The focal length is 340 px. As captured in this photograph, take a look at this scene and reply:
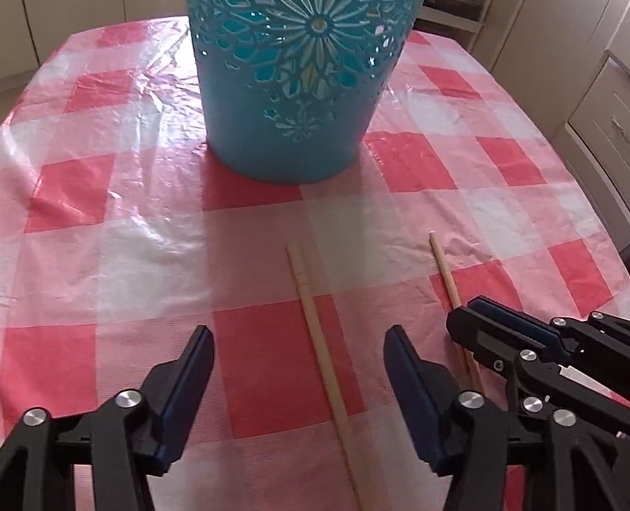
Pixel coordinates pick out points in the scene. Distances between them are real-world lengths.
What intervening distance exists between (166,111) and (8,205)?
0.420ft

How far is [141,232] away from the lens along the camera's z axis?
0.519ft

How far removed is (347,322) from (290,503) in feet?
0.276

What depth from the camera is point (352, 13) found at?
10.0 centimetres

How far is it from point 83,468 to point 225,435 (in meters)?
0.064

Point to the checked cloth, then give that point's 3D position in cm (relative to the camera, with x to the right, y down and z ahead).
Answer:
[77,195], at (-13.6, -3.4, 16.1)

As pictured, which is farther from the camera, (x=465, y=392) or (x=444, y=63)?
(x=444, y=63)

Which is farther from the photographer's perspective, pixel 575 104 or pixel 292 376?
pixel 575 104

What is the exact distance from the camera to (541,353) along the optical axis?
118mm

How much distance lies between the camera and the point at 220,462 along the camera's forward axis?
0.366 feet

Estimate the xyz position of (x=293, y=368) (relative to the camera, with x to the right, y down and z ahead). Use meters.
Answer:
(-0.009, 0.047, 0.138)

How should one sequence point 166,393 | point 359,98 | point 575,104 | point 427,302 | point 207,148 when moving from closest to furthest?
point 166,393 < point 359,98 < point 427,302 < point 207,148 < point 575,104

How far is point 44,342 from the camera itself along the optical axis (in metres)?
0.117

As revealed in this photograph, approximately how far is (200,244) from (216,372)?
64 millimetres

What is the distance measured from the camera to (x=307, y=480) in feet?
0.371

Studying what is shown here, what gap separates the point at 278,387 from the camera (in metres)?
0.133

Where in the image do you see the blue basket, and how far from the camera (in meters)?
(300, 51), 0.114 meters

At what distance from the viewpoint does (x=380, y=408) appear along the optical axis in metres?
0.134

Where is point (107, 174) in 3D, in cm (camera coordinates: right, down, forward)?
(-12.3, -4.8, 17.3)
